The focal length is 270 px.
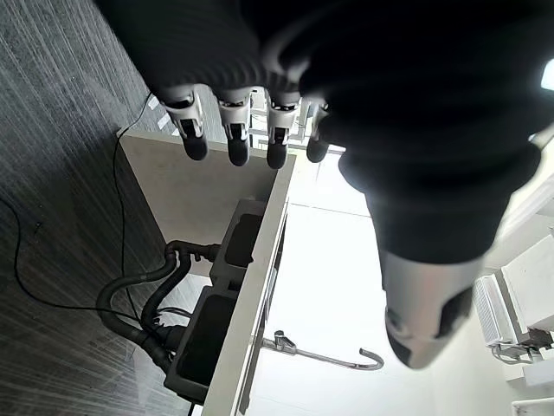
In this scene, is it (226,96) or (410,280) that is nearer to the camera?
(410,280)

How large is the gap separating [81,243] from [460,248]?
1211mm

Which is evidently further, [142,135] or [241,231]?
[142,135]

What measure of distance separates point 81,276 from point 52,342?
0.772 feet

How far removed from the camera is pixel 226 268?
82.9 centimetres

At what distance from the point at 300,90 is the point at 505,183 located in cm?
4.8

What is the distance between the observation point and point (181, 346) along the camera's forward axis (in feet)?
2.248

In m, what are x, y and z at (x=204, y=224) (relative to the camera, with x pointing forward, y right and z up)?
(1.366, -0.397, -0.019)

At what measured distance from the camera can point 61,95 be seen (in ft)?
2.661

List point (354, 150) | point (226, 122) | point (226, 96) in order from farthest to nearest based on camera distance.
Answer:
point (226, 122), point (226, 96), point (354, 150)

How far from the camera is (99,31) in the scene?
899 millimetres

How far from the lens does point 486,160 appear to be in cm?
5.1

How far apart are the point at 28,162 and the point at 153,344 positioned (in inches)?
24.58

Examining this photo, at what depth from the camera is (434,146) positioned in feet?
0.169

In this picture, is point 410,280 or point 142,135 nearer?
point 410,280

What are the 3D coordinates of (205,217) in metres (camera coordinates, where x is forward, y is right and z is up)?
(1.325, -0.381, 0.016)

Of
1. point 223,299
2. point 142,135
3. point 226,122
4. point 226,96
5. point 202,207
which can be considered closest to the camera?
point 226,96

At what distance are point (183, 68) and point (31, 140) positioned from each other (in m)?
0.972

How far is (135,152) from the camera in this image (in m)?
1.109

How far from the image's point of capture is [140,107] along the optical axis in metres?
1.173

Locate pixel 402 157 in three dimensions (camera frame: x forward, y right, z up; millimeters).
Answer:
(56, 25, 13)

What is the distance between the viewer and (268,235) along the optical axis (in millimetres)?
776

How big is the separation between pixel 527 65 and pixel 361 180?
3.5cm
